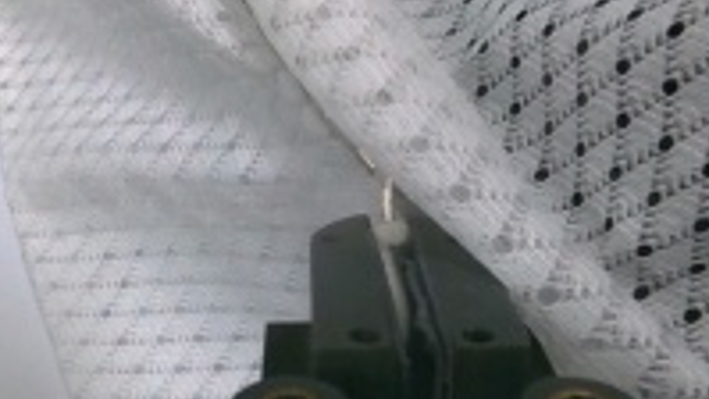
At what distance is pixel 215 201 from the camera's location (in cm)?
15.5

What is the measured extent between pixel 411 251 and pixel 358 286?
1.6 cm

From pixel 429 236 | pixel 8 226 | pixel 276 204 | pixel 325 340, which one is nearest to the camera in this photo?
pixel 325 340

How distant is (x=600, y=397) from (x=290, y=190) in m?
0.09

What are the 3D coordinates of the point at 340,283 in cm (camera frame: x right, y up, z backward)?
(-0.2, -1.0, -9.0)

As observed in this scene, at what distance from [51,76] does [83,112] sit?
13mm

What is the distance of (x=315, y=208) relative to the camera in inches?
5.78

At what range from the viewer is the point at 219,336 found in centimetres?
14.5

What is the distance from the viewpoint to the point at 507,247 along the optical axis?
0.10 meters

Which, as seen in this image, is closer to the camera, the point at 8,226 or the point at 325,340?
the point at 325,340

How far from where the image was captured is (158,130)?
160 mm

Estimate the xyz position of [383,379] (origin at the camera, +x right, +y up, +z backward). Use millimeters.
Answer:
(3, -18, -78)

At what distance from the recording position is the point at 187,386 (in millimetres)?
143

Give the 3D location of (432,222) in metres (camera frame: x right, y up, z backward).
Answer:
(0.011, -0.003, -0.110)

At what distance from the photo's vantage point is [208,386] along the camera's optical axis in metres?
0.14

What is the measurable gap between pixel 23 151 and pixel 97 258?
3.6cm

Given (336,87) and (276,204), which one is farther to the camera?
(276,204)

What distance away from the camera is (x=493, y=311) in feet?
0.27

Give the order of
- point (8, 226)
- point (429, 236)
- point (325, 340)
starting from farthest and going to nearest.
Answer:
point (8, 226) → point (429, 236) → point (325, 340)

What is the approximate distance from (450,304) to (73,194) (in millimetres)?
111

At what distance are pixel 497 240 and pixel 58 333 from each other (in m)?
0.10

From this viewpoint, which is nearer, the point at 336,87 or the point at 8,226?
the point at 336,87

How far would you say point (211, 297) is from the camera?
150 mm
